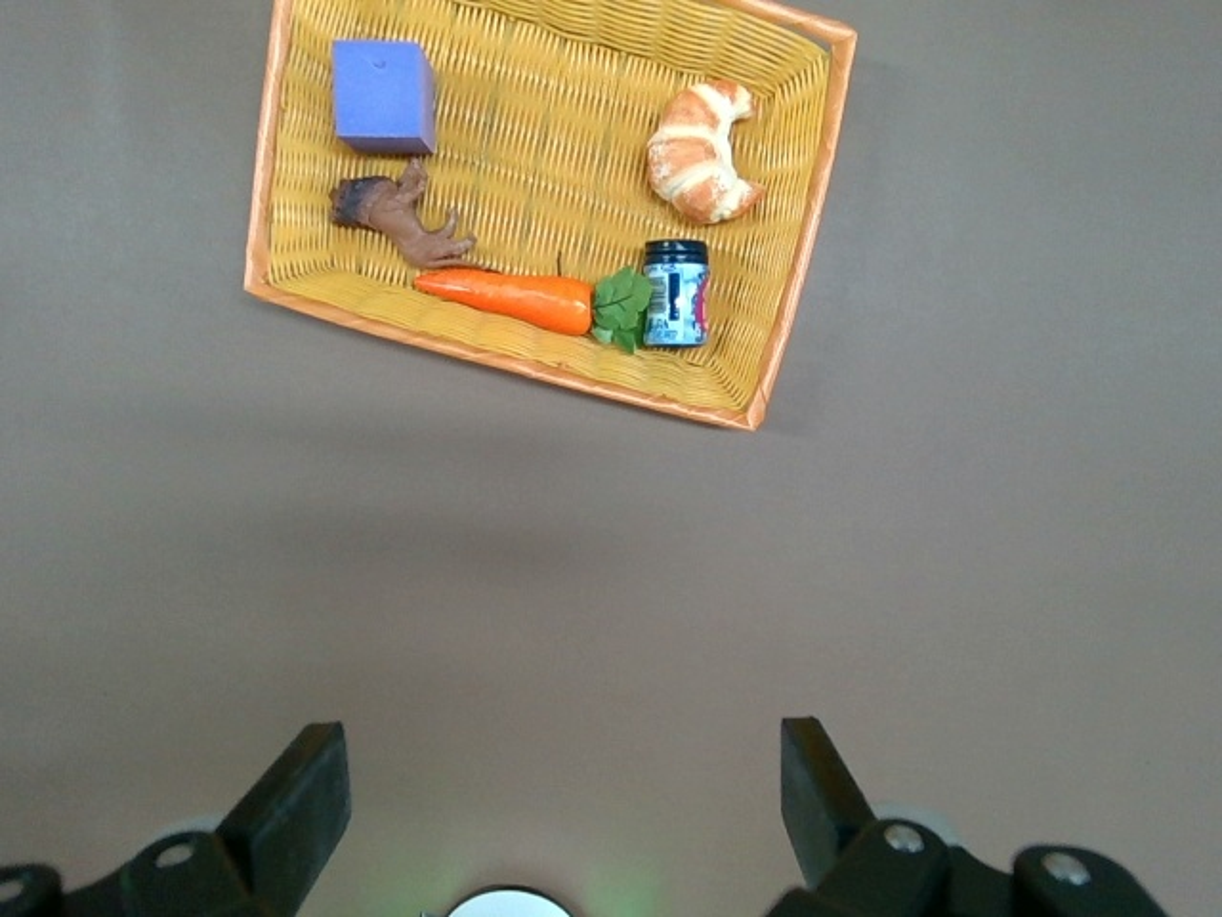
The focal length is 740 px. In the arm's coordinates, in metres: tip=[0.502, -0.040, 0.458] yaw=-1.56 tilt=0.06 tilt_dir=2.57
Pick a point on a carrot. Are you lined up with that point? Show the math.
Carrot: pixel (558, 304)
Going straight down, the gripper lands at: (615, 442)
Gap right in the picture ~ -0.041 m
Gap up in the picture ~ 0.110 m
Picture right, in the arm's axes = (cos(yaw), sin(yaw)) = (cos(-1.56), sin(-1.56)) = (0.011, -1.000)
Picture up, in the arm's axes = (-sin(yaw), cos(yaw)) = (1.000, 0.011)
Move = gap right * picture right + gap up * picture up = -0.041 * (0.011, -1.000) + 0.110 * (1.000, 0.011) = (0.110, 0.042) m
New position = tip + move = (0.502, -0.040) + (0.110, 0.042) = (0.612, 0.002) m
Length of the move = sqrt(0.110**2 + 0.042**2) = 0.118 m
Lined up (within 0.02 m)? 0.118 >= 0.02, so no
